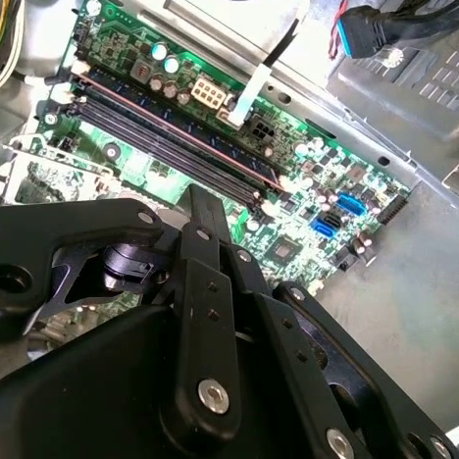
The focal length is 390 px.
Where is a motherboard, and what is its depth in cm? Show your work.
Position in the image: (138, 127)
Endpoints: (50, 96), (388, 222)
Apparent size = sqrt((388 - 50)^2 + (222 - 96)^2) = 361 px
True size ≈ 24.1 cm
Distance = focal length * true size / apparent size = 390 * 24.1 / 361 = 26.0 cm
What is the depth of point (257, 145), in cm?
25.5
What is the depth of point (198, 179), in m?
0.263
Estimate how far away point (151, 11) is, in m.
0.225
